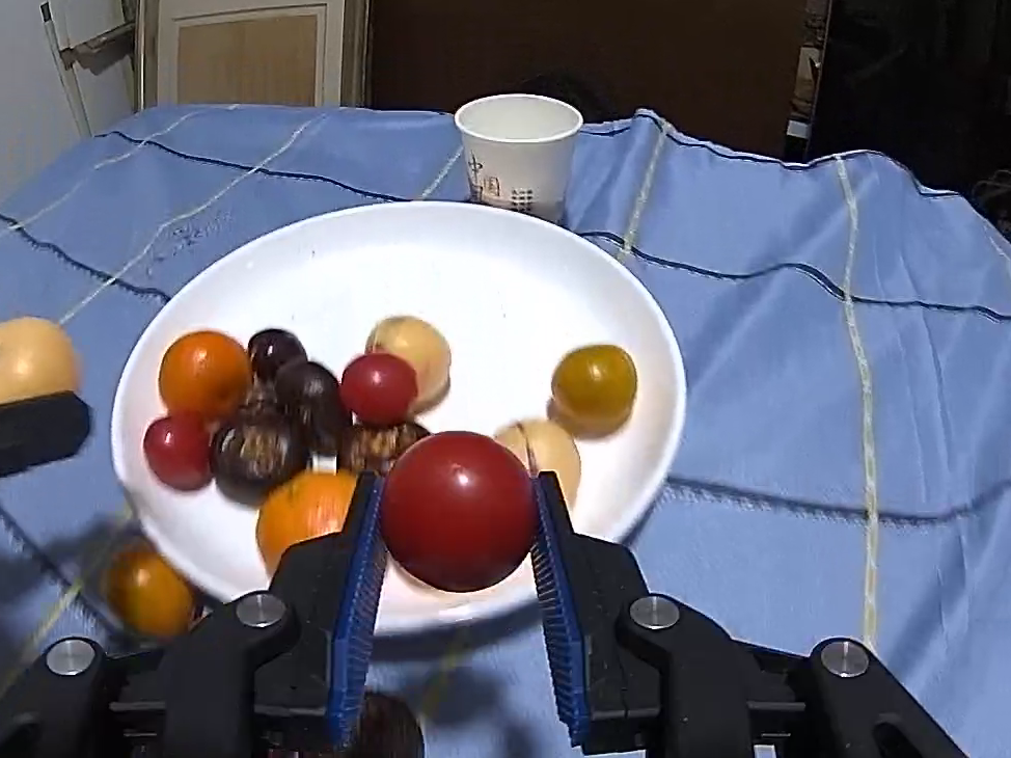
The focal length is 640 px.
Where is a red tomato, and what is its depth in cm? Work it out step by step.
Position in the image: (456, 511)
Opposite edges: (380, 512), (537, 512)
Size in pixels = 537 - 380 = 157 px
Actual size: about 2.7 cm
Depth = focal length * actual size / size in pixels = 640 * 2.7 / 157 = 11.0 cm
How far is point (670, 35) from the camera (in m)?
1.031
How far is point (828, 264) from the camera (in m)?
0.352
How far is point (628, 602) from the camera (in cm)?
8.1
